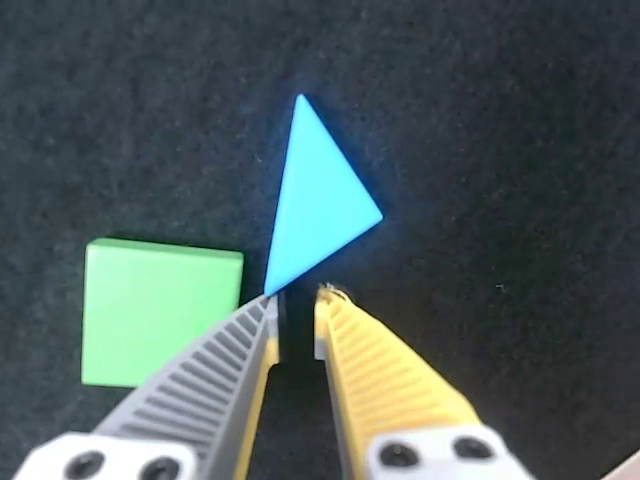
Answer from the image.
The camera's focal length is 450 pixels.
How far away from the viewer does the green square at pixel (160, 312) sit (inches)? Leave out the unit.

4.3

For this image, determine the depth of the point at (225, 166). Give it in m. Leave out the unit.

0.110

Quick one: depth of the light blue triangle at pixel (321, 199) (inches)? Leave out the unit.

4.2

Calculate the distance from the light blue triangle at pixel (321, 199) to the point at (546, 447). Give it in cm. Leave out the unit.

10.5

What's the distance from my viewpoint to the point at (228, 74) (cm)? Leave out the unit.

10.5

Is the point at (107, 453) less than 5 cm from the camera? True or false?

false

